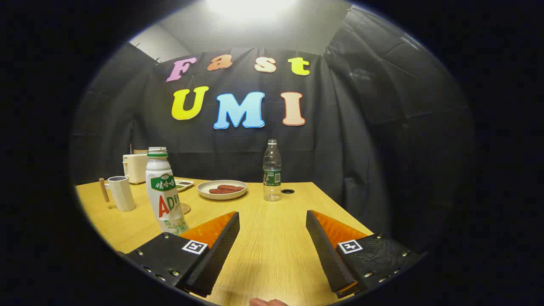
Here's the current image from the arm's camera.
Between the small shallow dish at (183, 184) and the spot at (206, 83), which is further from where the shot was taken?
the spot at (206, 83)
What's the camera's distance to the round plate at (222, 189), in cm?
about 49.2 cm
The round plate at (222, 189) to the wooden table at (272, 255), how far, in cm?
about 37.6 cm
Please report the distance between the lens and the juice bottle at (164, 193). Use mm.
about 167 mm
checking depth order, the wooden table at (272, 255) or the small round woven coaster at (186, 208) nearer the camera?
the wooden table
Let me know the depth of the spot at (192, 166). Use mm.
about 827 mm
